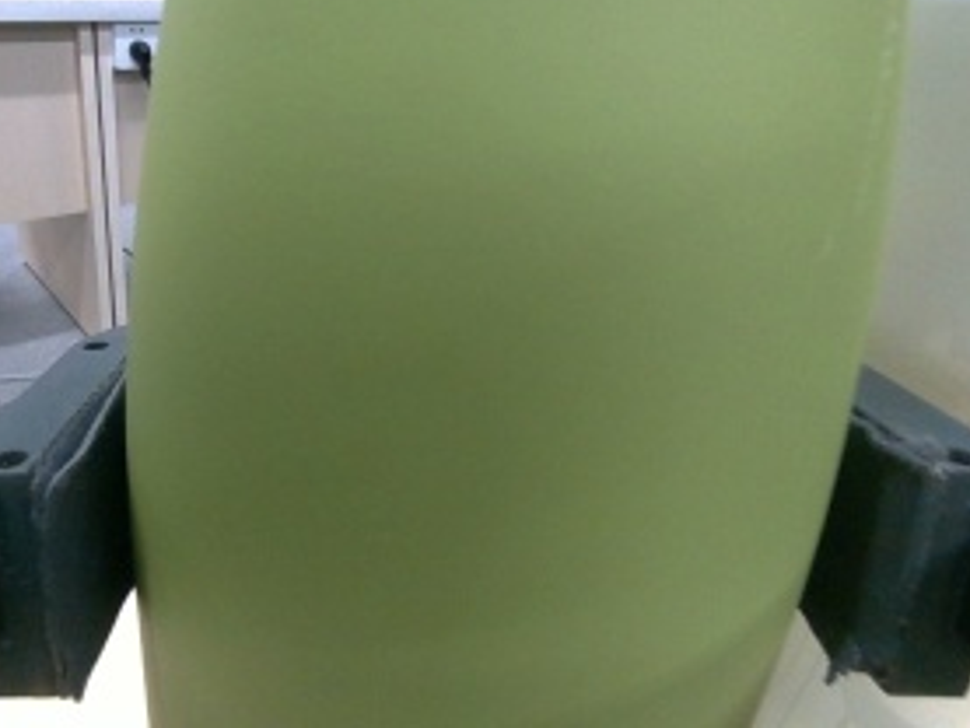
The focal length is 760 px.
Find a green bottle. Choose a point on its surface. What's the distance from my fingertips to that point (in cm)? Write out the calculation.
Where the fingertips would meet: at (442, 358), depth ≈ 11.4 cm
Green bottle: at (520, 145), depth ≈ 5.1 cm
Forward = object depth - fingertip depth = 5.1 - 11.4 = -6.3 cm
Right of the fingertips ≈ 0.0 cm
Down from the fingertips ≈ -1.8 cm
Total distance = sqrt(forward^2 + right^2 + down^2) = sqrt((-6.3)^2 + 0.0^2 + (-1.8)^2) = 6.6 cm
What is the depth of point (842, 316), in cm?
6.0
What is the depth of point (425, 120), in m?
0.052
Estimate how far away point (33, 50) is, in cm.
127.9
